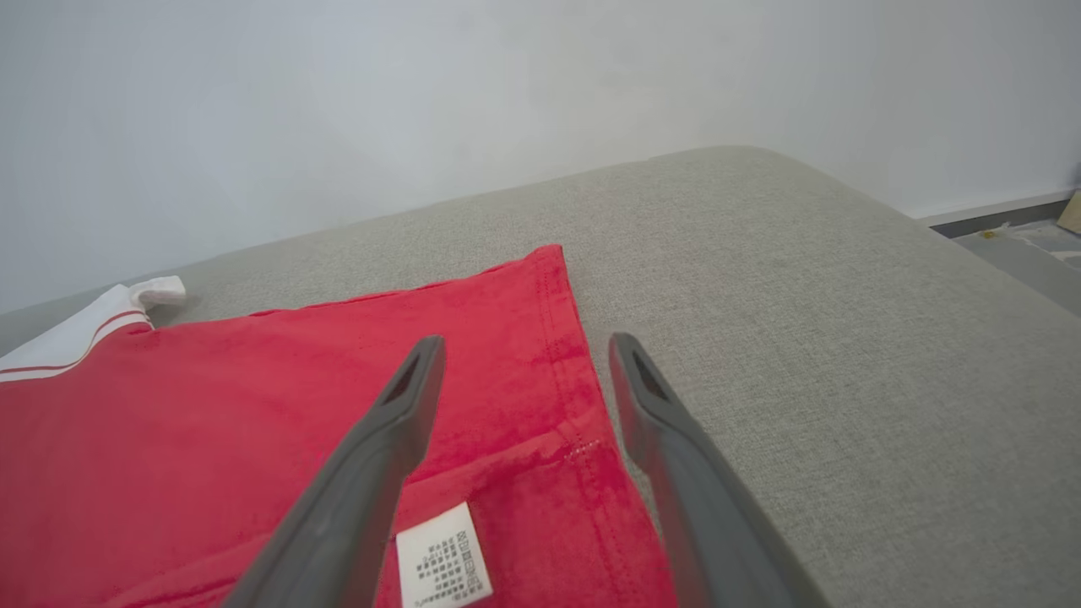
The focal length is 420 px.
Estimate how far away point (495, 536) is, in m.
0.131
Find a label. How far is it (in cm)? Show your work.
Pixel: (442, 562)
Opposite edges: (400, 571), (481, 548)
Span in the image = √((481 − 400)² + (571 − 548)²) = 84 px
True span ≈ 2.5 cm
Depth = focal length × true span / span in the image = 420 × 2.5 / 84 = 12.5 cm
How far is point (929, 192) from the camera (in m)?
0.663
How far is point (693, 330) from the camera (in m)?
0.193
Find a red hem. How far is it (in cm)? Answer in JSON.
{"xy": [575, 396], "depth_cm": 16.9}
